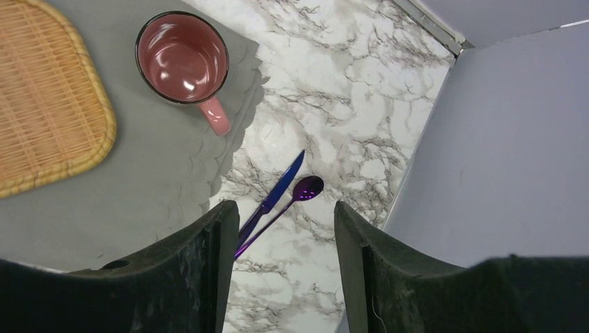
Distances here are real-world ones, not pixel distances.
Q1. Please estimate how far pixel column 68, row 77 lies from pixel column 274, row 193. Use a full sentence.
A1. Pixel column 68, row 77 and pixel column 274, row 193 sit about 303 mm from each other.

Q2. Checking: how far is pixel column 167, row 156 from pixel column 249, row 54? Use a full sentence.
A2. A string stretched from pixel column 167, row 156 to pixel column 249, row 54 would measure 181 mm.

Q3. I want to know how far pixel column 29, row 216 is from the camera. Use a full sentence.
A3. The distance from the camera to pixel column 29, row 216 is 354 mm.

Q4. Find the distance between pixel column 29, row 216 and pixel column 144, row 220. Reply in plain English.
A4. Straight-line distance, pixel column 29, row 216 to pixel column 144, row 220: 123 mm.

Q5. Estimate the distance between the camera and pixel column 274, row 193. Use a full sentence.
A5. The distance between the lens and pixel column 274, row 193 is 482 mm.

